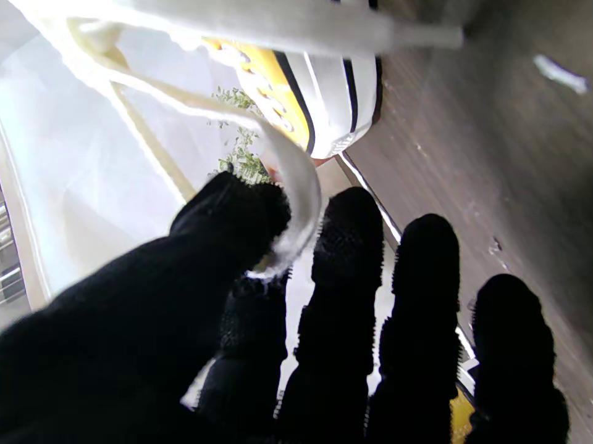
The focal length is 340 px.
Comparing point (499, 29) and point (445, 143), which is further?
point (445, 143)

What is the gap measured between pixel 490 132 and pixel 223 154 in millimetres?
511

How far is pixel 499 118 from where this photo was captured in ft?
0.232

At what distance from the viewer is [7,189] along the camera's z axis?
62.1 centimetres

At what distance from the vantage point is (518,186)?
7.7 cm

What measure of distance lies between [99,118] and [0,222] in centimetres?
24.6

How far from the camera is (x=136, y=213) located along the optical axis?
1.873 ft

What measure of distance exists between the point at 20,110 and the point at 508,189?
2.619 ft

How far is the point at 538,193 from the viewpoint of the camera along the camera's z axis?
71mm

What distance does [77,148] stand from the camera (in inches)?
24.05

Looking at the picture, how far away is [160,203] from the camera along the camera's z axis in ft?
1.857

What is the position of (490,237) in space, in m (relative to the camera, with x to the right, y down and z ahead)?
(0.068, 0.005, 0.112)

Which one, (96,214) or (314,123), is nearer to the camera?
(314,123)

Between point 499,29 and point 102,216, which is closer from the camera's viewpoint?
point 499,29

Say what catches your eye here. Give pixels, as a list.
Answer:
- lace (295, 184)

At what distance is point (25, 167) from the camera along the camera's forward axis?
0.622 metres

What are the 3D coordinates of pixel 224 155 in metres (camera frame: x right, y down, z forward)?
(-0.113, -0.104, 0.553)

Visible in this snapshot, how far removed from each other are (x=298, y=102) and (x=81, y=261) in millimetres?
574
